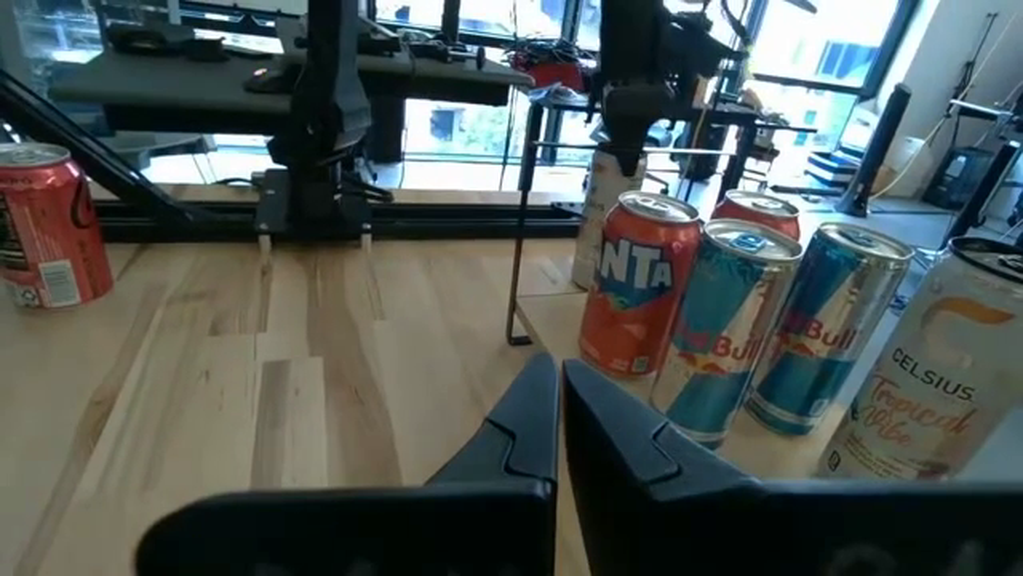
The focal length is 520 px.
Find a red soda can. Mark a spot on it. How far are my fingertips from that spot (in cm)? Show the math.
Where the fingertips would meet: pixel (573, 381), depth ≈ 10.9 cm
Red soda can: pixel (752, 207), depth ≈ 37.5 cm
Forward = object depth − fingertip depth = 37.5 − 10.9 = 26.6 cm
Right of the fingertips ≈ 15.5 cm
Down from the fingertips ≈ -8.0 cm
Distance = √(forward² + right² + down²) = √(26.6² + 15.5² + (-8.0)²) = 31.8 cm
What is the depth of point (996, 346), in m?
0.226
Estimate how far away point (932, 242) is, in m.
3.743
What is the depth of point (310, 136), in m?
0.537
